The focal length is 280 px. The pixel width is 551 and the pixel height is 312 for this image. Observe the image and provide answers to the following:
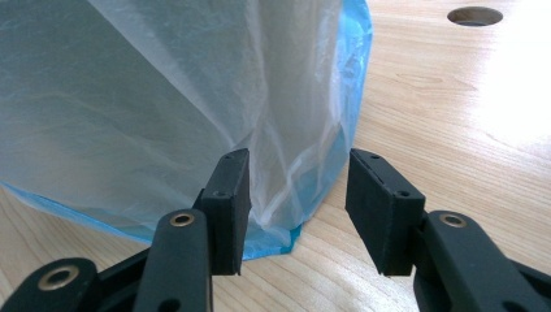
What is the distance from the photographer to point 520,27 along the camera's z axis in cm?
26.5

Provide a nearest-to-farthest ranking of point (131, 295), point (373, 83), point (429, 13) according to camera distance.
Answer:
point (131, 295) < point (373, 83) < point (429, 13)

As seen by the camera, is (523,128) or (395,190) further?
(523,128)

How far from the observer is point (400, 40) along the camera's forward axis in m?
0.284

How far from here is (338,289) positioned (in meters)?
0.137

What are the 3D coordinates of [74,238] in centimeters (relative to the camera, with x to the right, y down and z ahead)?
(-13.0, 5.4, 18.1)

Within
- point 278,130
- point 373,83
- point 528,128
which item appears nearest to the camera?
point 278,130

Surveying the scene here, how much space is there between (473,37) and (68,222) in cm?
37.5

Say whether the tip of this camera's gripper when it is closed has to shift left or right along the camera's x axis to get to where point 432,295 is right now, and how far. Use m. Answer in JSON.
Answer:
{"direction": "right", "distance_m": 0.027}

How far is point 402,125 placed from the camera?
203 millimetres

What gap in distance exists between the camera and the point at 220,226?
2.89 inches

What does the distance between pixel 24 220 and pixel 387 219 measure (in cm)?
24.5

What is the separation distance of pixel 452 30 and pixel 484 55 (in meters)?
0.053

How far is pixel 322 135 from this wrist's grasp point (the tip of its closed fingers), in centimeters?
4.0

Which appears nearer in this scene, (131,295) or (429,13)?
(131,295)

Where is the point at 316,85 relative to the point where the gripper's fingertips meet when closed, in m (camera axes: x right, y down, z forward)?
(0.009, -0.037, 0.010)

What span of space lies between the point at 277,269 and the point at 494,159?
0.147 metres

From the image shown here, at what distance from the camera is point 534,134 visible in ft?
0.587

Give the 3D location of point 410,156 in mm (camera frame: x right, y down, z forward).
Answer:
(88, 1, 183)

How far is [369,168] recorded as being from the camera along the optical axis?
0.088m

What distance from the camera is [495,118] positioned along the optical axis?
0.633ft

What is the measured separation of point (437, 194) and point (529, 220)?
0.043 metres

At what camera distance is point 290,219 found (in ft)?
0.505

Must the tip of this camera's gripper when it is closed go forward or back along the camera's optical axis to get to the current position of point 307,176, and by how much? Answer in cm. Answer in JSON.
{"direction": "forward", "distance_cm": 4.0}

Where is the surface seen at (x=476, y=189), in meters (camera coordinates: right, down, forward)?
(0.115, 0.019, 0.160)

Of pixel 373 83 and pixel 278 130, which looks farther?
pixel 373 83
